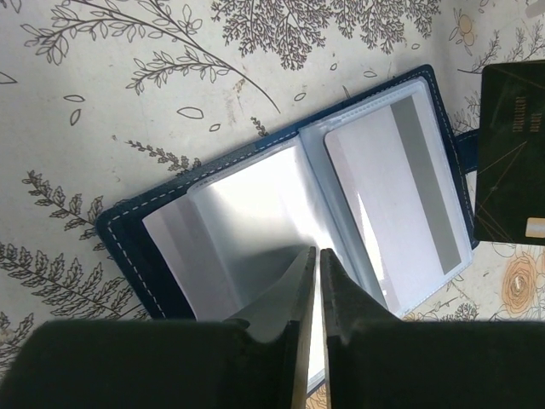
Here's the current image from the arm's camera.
Question: After mirroring the image left-to-right, is the card holder at pixel (124, 236) on the right or left side?
Answer: right

Question: Turning the camera which way, right or left, would fail to move the card holder at pixel (124, 236) toward the centre of the frame?
Answer: right

